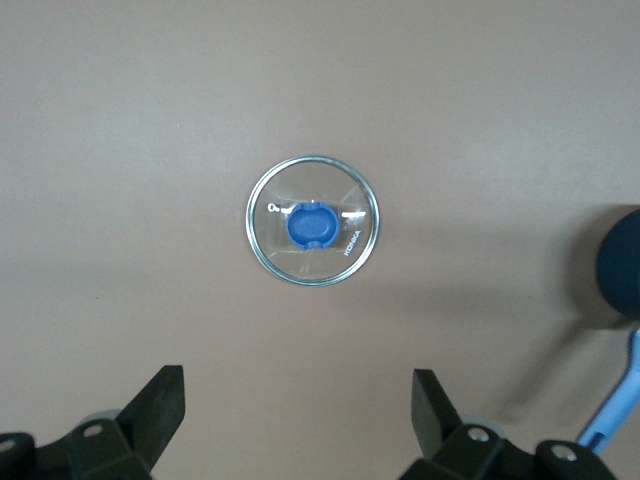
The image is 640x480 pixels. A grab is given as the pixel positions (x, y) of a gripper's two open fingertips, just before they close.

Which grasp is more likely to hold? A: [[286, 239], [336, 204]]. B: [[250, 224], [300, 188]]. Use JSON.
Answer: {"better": "A", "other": "slips"}

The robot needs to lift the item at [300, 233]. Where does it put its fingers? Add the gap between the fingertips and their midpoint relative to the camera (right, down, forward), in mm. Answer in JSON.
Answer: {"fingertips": [[280, 218], [345, 229]], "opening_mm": 83, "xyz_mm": [-12, -26, 488]}

